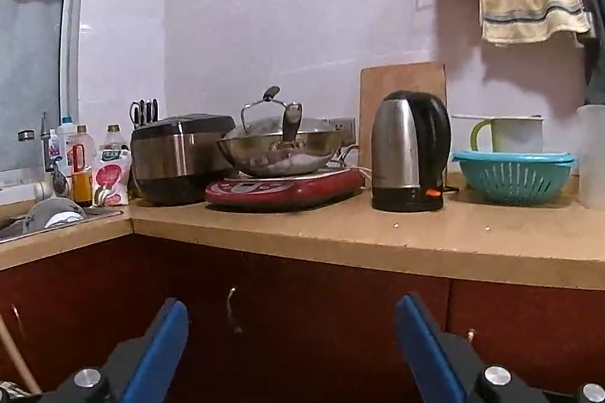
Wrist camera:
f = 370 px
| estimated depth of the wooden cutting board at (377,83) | 101.0 cm |
